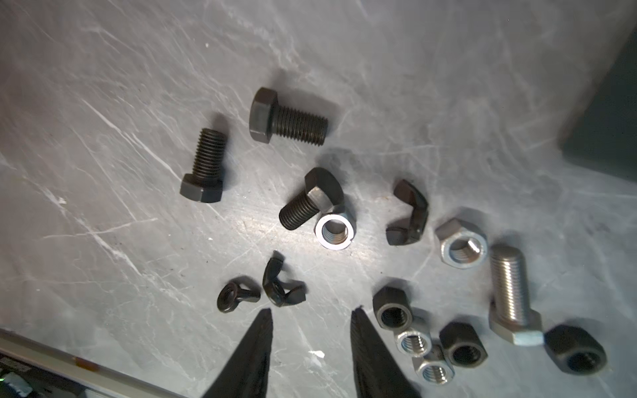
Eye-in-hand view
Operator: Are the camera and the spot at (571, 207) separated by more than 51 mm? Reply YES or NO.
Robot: YES.
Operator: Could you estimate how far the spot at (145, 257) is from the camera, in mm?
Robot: Roughly 191 mm.
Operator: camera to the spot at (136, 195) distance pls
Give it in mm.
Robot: Roughly 172 mm.
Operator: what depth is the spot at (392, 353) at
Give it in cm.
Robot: Roughly 17.6 cm.
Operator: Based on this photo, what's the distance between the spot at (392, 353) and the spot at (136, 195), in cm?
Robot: Roughly 23.0 cm.
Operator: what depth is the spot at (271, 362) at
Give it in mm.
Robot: Roughly 205 mm.
